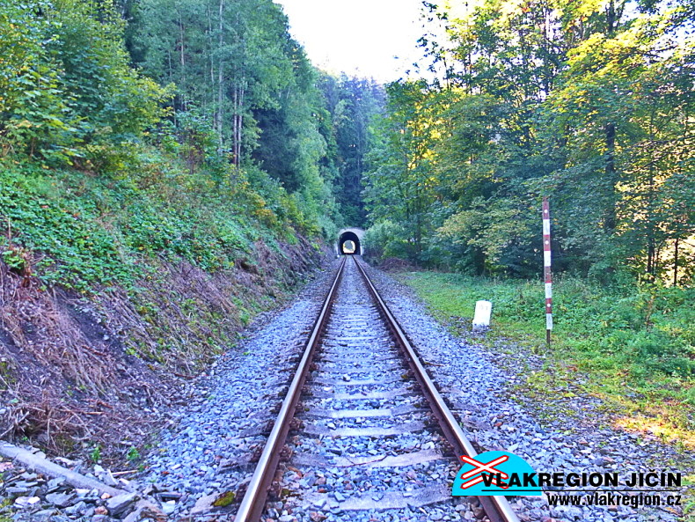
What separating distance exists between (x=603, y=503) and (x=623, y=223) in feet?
30.4

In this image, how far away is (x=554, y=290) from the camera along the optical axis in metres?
11.3

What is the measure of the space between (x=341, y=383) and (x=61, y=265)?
4.30 metres

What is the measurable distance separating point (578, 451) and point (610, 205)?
835 centimetres

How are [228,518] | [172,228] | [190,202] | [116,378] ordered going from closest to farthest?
1. [228,518]
2. [116,378]
3. [172,228]
4. [190,202]

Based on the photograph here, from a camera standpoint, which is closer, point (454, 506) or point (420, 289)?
point (454, 506)

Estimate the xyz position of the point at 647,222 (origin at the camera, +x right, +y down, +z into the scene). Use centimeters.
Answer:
(719, -93, 980)

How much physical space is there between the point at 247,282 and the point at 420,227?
13921 millimetres

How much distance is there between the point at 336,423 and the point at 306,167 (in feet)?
85.0

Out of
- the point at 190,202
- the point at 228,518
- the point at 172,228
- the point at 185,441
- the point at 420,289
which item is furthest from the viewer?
the point at 420,289

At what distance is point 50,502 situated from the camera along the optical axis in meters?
2.88

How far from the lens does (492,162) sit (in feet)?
50.0

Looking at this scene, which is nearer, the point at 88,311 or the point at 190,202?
the point at 88,311

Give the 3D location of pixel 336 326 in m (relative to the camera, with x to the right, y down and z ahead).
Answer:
(-0.24, 1.45, 9.12)

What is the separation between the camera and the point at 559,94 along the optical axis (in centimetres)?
1019

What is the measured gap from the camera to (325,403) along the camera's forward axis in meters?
4.89

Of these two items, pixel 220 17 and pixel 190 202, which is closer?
pixel 190 202

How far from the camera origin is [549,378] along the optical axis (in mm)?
5742

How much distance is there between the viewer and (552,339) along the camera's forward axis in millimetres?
7648

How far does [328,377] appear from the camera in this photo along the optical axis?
5805 millimetres

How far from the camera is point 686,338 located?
253 inches

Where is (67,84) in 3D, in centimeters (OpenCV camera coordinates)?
(-613, -385, 895)

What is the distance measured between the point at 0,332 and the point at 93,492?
2392 millimetres
